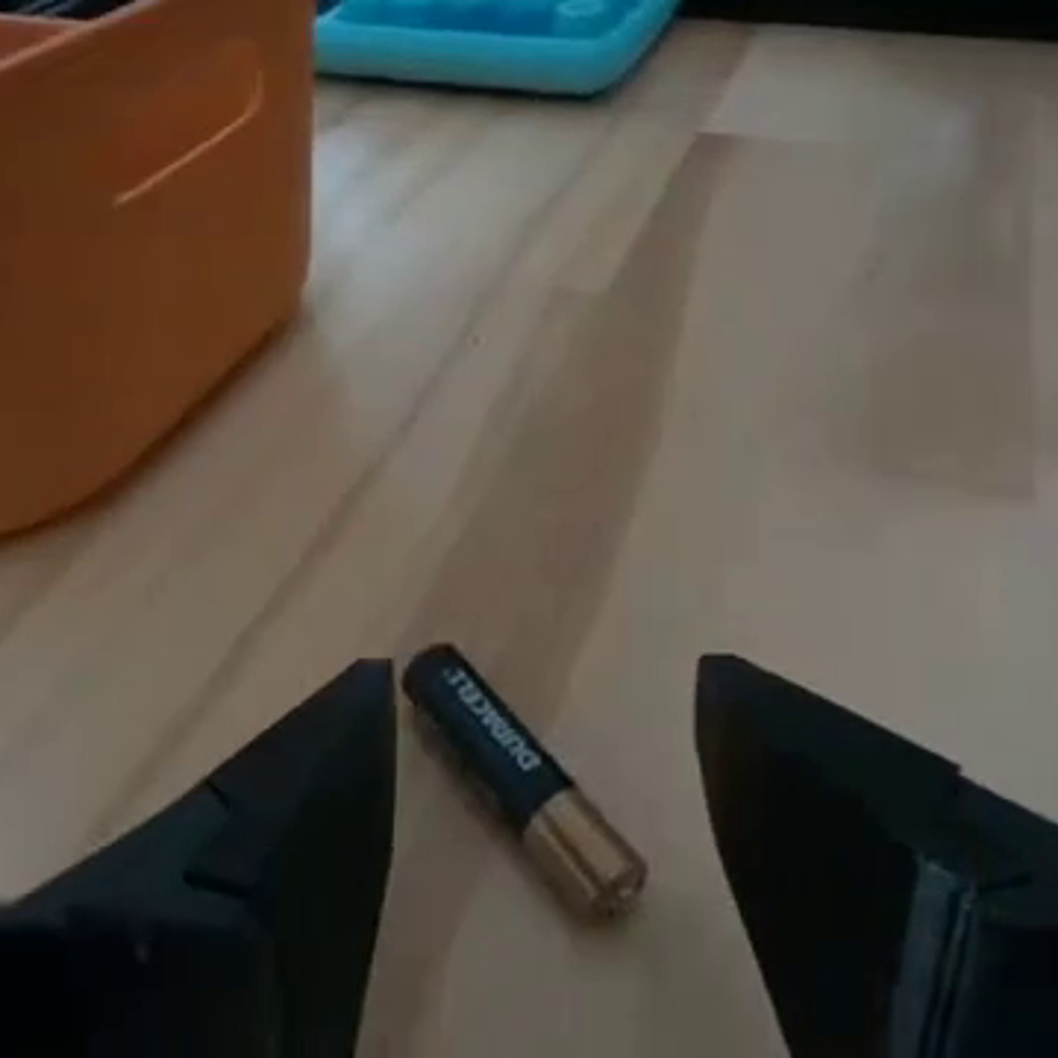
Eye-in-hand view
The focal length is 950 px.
In a camera coordinate system whose z axis points into the scene, would the blue calculator sit at a lower z than the black-and-copper battery at (580, 853)?
no
Would the black-and-copper battery at (580, 853) need a longer hook than the blue calculator to pull it in to the camera?
no
